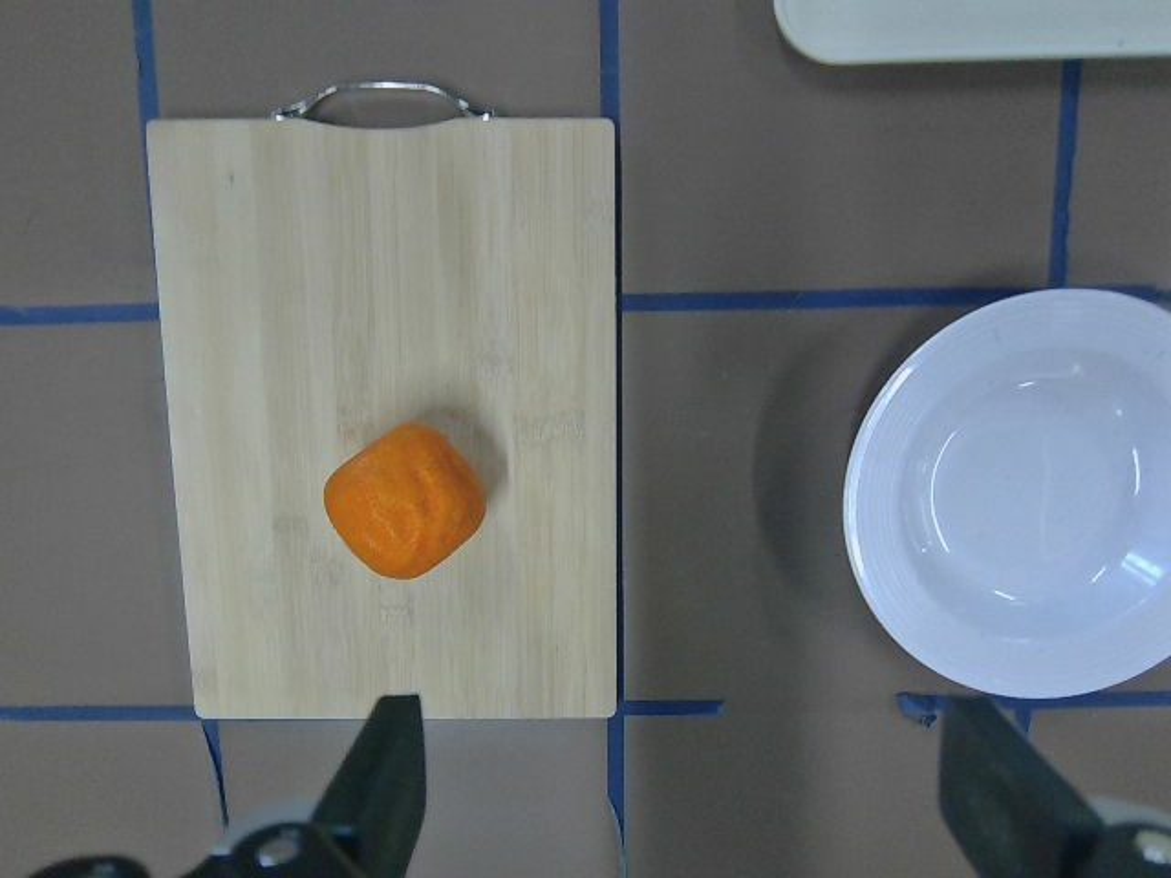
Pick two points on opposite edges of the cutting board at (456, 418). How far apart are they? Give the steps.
Real span ≈ 22.5 cm
Opposite edges: (170, 420), (615, 417)
Span in pixels = √((615 − 170)² + (420 − 417)²) = 445 px
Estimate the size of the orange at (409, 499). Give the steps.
Real span ≈ 6.8 cm
Opposite edges: (347, 546), (463, 459)
Span in pixels = √((463 − 347)² + (546 − 459)²) = 145 px
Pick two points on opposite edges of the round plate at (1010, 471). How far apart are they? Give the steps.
Real span ≈ 20.5 cm
Opposite edges: (1007, 300), (1007, 694)
Span in pixels = 694 − 300 = 394 px
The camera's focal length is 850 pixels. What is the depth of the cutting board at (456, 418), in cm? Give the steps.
Distance = focal length × real span ÷ span in pixels = 850 × 22.5 ÷ 445 = 43.0 cm
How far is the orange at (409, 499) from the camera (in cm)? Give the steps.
Distance = focal length × real span ÷ span in pixels = 850 × 6.8 ÷ 145 = 39.9 cm
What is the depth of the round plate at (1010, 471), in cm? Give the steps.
Distance = focal length × real span ÷ span in pixels = 850 × 20.5 ÷ 394 = 44.2 cm
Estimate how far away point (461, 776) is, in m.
0.486
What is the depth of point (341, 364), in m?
0.420
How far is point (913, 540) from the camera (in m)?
0.429
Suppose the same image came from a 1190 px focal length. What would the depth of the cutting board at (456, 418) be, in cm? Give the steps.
Distance = focal length × real span ÷ span in pixels = 1190 × 22.5 ÷ 445 = 60.2 cm
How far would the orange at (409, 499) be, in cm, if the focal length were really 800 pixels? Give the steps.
Distance = focal length × real span ÷ span in pixels = 800 × 6.8 ÷ 145 = 37.5 cm
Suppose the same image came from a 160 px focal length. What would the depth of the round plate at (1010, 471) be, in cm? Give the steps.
Distance = focal length × real span ÷ span in pixels = 160 × 20.5 ÷ 394 = 8.3 cm
